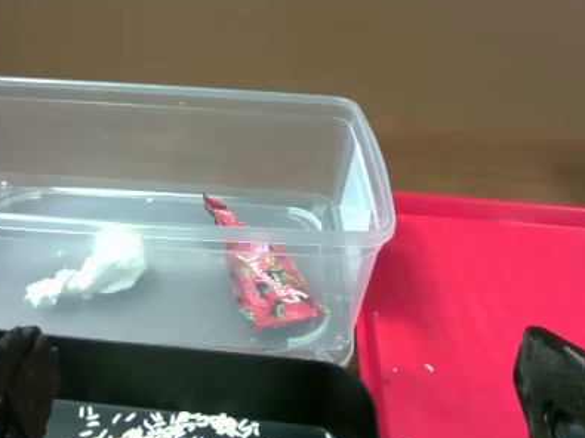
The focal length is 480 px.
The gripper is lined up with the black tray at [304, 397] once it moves 0 in to the right and 6 in down.
